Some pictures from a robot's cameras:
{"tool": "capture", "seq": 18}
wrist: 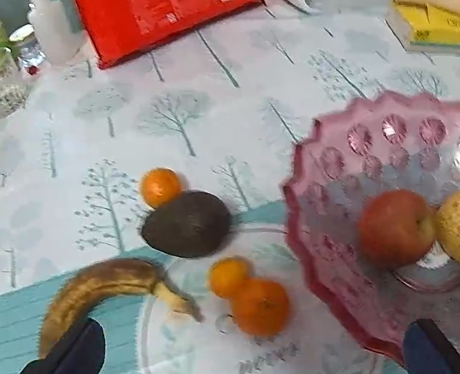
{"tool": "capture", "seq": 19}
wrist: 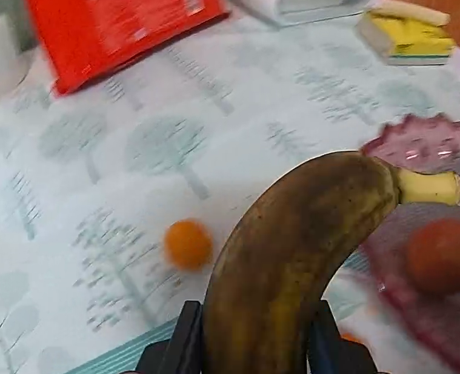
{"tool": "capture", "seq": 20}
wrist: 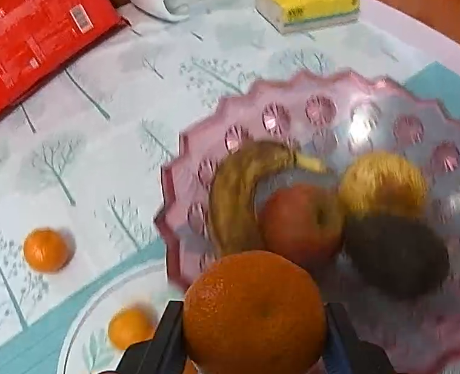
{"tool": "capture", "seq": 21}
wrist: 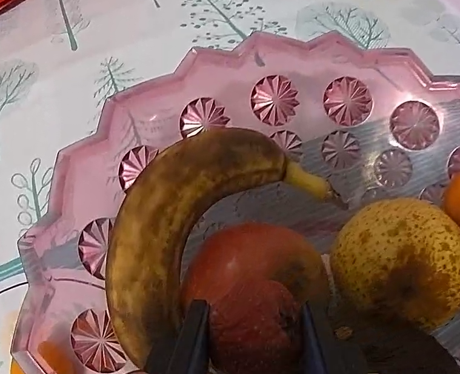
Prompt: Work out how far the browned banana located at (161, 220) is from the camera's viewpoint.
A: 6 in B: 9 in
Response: A

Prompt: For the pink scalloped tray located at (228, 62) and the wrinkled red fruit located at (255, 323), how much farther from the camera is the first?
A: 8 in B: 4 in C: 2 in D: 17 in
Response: B

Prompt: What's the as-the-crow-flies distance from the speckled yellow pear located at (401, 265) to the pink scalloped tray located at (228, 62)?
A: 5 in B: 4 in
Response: A

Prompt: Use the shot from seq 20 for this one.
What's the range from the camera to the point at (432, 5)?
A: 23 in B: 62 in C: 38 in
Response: B

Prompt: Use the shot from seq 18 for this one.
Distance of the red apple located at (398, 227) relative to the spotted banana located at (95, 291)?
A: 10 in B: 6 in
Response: A

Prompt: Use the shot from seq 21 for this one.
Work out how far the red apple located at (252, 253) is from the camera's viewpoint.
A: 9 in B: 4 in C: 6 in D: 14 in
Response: C

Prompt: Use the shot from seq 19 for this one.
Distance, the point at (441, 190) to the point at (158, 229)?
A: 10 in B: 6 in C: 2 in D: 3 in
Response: A

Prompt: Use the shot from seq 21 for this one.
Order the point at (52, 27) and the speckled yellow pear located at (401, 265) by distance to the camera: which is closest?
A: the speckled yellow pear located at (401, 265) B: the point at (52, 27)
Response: A

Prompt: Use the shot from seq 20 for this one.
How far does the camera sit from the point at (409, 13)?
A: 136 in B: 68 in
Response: B

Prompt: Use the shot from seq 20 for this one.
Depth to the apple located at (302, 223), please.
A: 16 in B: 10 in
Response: B

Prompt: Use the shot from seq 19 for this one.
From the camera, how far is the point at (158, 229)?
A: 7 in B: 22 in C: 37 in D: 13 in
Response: D

